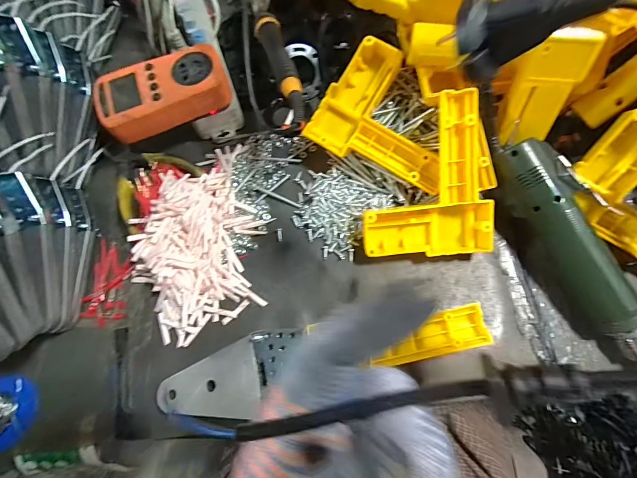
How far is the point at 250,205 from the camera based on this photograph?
339 millimetres

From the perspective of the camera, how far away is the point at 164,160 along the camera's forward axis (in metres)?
0.353

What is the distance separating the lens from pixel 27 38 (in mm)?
284

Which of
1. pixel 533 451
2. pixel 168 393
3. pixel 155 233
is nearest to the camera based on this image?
pixel 168 393

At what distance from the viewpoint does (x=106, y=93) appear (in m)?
0.320

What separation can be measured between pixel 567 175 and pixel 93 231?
45.5cm

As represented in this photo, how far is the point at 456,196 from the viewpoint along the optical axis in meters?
0.300

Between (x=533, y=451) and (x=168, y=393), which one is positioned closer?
(x=168, y=393)

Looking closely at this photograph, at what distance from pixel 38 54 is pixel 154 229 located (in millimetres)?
189

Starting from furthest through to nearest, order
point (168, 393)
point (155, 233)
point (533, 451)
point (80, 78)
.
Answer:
point (533, 451)
point (80, 78)
point (155, 233)
point (168, 393)

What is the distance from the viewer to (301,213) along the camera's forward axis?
0.338 metres

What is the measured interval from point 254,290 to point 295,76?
199mm

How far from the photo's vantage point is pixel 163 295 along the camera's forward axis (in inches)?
12.02

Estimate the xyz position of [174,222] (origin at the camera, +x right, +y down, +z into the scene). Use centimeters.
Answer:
(-14.0, -1.6, 30.9)

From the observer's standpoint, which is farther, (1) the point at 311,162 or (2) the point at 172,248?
(1) the point at 311,162

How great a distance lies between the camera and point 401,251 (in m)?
0.311

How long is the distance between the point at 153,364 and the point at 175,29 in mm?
336

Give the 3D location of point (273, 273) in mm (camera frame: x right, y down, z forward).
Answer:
(-45, 35, 320)

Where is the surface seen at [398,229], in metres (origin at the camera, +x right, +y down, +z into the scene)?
(0.080, -0.010, 0.321)

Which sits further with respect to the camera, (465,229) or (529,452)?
(529,452)

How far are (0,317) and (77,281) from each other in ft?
0.237

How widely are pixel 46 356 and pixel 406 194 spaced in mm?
395

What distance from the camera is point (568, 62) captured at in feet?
0.853
